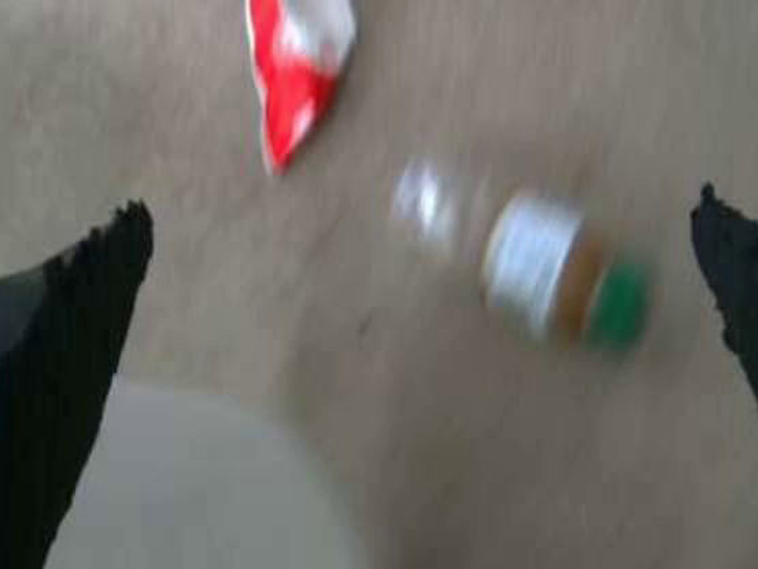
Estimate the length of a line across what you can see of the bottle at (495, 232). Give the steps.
Physical size ≈ 18.7 cm
Endpoints: (403, 172), (641, 328)
Size in the image = √((641 - 403)² + (328 - 172)²) = 285 px
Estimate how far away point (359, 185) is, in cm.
52.2
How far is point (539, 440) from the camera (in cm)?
41.2
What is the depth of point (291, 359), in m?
0.53
